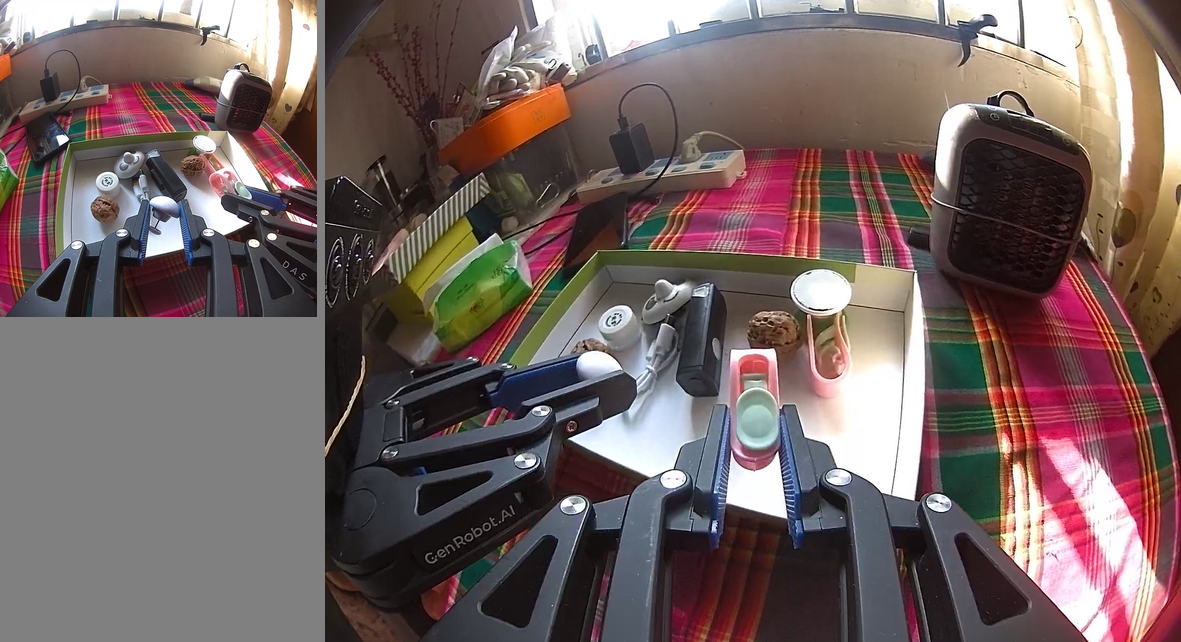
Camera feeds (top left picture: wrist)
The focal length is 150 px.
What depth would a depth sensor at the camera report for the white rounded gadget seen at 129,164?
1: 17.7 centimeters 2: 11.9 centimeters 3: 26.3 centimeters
1
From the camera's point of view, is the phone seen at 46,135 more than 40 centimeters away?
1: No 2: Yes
1
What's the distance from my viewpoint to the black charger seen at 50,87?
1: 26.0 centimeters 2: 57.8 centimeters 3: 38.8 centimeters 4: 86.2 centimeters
1
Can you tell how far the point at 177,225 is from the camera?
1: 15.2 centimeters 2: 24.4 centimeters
1
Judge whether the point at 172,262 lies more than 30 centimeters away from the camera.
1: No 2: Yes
1
